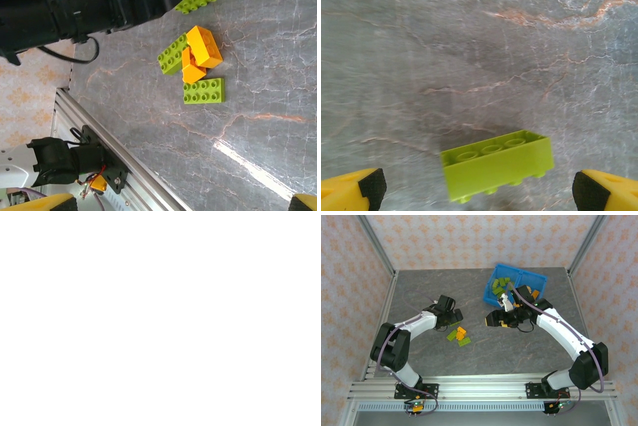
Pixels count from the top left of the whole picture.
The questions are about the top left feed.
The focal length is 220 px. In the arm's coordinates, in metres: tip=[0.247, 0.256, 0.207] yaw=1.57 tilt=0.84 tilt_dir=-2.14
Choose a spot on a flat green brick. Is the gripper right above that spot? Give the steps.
Flat green brick: at (204, 91)
Going straight down, the gripper lands at: (306, 147)
Gap right in the picture ≈ -0.123 m
Gap up in the picture ≈ 0.066 m
Picture right, in the arm's axes = (cos(yaw), sin(yaw)) = (cos(1.57), sin(1.57)) = (0.001, 1.000)
Picture up, in the arm's axes = (-sin(yaw), cos(yaw)) = (-1.000, 0.001)
Move = gap right * picture right + gap up * picture up = -0.123 * (0.001, 1.000) + 0.066 * (-1.000, 0.001) = (-0.066, -0.123) m
New position = tip + move = (0.247, 0.256) + (-0.066, -0.123) = (0.181, 0.133) m
Length of the move = sqrt((-0.066)^2 + (-0.123)^2) = 0.140 m
Lined up (within 0.02 m)? 0.140 >= 0.02, so no
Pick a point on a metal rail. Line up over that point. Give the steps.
Metal rail: at (144, 181)
Going straight down, the gripper lands at: (306, 147)
Gap right in the picture ≈ -0.275 m
Gap up in the picture ≈ -0.095 m
Picture right, in the arm's axes = (cos(yaw), sin(yaw)) = (cos(1.57), sin(1.57)) = (0.001, 1.000)
Picture up, in the arm's axes = (-sin(yaw), cos(yaw)) = (-1.000, 0.001)
Move = gap right * picture right + gap up * picture up = -0.275 * (0.001, 1.000) + (-0.095) * (-1.000, 0.001) = (0.095, -0.275) m
New position = tip + move = (0.247, 0.256) + (0.095, -0.275) = (0.342, -0.019) m
Length of the move = sqrt(0.095^2 + (-0.275)^2) = 0.291 m
Lined up to begin with (within 0.02 m)? 0.291 >= 0.02, so no
